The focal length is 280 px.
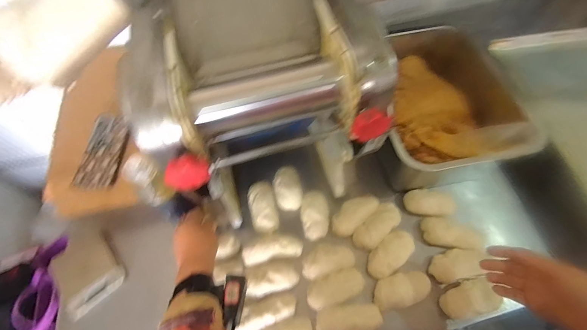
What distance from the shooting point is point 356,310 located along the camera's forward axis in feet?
1.60

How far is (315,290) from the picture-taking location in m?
0.50

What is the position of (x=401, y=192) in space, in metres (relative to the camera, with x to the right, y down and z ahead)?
(0.232, 0.060, 0.604)

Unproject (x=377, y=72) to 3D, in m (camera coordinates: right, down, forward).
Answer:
(0.091, -0.100, 0.303)

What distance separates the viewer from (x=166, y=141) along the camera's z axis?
289 mm

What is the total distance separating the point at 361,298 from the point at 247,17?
0.49m

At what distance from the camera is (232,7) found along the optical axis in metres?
0.38

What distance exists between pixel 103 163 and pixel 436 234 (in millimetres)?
665

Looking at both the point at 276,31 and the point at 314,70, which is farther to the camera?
the point at 276,31

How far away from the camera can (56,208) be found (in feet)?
1.85

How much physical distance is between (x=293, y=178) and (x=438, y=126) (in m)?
0.33

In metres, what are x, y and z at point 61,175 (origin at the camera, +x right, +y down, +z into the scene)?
(-0.467, 0.021, 0.566)

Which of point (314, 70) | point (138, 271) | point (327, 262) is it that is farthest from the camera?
point (138, 271)

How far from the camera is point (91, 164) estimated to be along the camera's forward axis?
21.98 inches

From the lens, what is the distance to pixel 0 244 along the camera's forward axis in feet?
3.17

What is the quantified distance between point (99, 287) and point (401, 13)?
3.500 ft

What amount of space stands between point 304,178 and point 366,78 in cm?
42.6

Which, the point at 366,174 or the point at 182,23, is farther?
the point at 366,174

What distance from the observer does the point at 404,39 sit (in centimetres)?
65.6

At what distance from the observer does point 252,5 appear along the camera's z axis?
15.01 inches

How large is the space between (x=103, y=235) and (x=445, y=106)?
2.511 ft

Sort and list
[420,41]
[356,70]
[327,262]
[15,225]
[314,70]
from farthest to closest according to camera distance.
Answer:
[15,225] > [420,41] > [327,262] > [314,70] > [356,70]

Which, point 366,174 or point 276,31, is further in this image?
point 366,174
